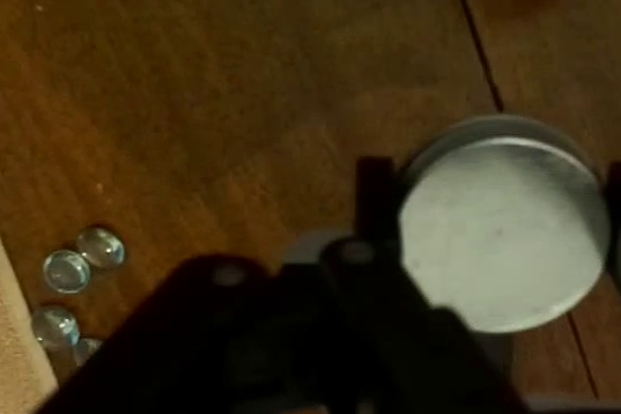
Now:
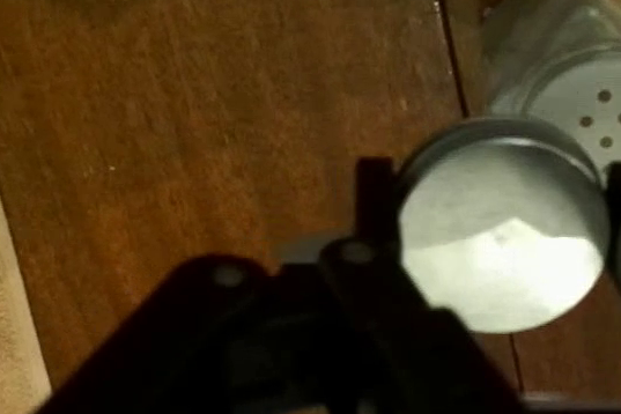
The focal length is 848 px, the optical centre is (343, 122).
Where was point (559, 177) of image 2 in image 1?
moved
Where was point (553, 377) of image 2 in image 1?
hidden
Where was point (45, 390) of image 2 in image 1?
[12, 286]
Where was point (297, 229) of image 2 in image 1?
[254, 53]
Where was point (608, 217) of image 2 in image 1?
on the gripper
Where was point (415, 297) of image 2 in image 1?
on the gripper
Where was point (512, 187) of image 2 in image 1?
moved
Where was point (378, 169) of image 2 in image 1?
on the gripper
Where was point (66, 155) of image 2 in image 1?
out of view
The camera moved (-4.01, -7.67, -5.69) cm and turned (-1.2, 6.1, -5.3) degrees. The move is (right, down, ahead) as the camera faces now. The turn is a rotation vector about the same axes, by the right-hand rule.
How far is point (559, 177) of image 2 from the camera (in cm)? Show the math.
Same point in image 1: it moved, so can't triangulate
Depth ≈ 15.7 cm
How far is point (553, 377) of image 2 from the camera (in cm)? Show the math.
Same point in image 1: hidden, so can't triangulate
Depth ≈ 35.6 cm
